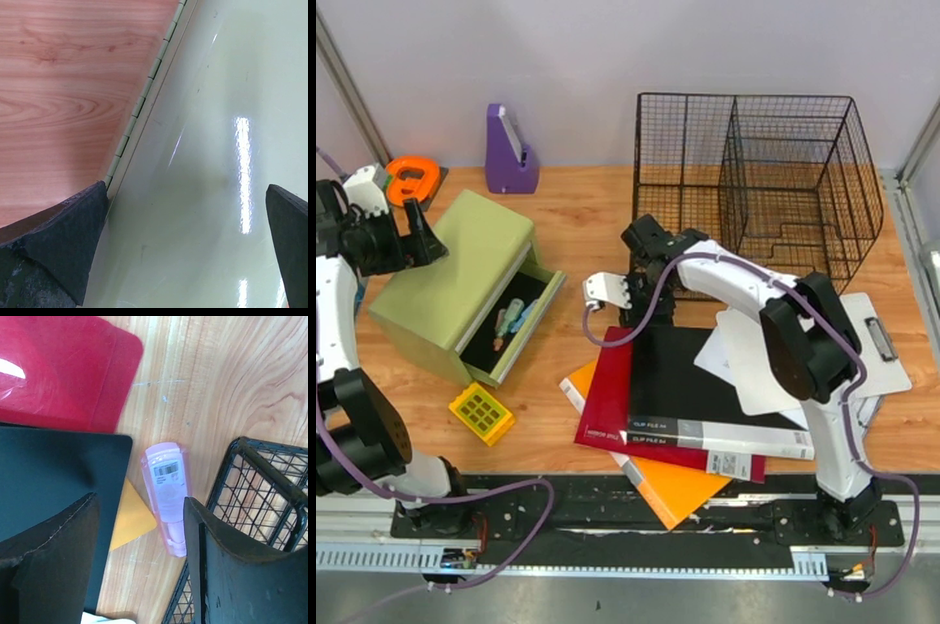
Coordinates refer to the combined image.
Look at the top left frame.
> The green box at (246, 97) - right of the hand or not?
yes
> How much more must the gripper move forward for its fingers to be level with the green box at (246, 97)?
4.3 centimeters
